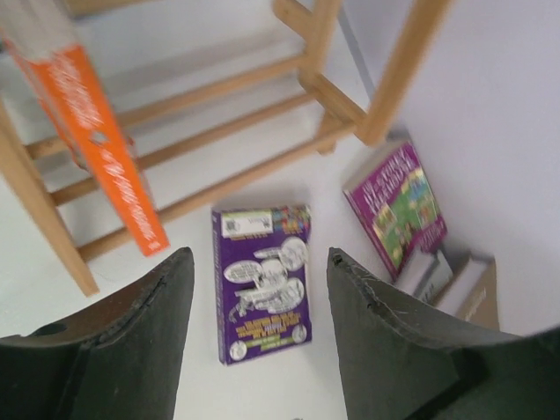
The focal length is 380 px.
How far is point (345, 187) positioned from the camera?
1.874 ft

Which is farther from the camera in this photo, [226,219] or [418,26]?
[226,219]

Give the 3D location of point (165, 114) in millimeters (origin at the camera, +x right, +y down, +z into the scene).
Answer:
(-131, -109, 429)

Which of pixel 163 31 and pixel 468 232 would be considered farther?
pixel 468 232

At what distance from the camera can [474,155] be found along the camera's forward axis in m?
0.553

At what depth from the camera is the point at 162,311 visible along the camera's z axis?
0.327 ft

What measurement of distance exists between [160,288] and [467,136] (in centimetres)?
54.8

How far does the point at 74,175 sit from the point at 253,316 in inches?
10.56

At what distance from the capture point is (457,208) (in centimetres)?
63.6

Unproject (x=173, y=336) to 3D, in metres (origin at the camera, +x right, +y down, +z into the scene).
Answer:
(-0.032, 0.038, 0.112)

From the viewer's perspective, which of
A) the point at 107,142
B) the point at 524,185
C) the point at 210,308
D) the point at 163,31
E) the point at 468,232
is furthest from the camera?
the point at 468,232

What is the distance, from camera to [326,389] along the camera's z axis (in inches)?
23.12

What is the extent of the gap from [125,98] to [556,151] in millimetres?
508

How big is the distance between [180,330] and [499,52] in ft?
1.597

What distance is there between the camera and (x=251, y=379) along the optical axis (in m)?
0.514

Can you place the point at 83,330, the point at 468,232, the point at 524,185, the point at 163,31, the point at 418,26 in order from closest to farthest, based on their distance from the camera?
the point at 83,330
the point at 418,26
the point at 163,31
the point at 524,185
the point at 468,232

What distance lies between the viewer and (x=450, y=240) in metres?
0.689

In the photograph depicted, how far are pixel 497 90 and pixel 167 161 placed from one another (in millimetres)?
410

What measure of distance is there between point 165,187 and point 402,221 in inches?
14.96

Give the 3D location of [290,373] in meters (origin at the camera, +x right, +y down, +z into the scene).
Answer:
(0.014, 0.238, 0.548)

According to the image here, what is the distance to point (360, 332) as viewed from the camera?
0.098 meters

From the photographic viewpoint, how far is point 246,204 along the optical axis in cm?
49.2

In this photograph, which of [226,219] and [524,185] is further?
[524,185]
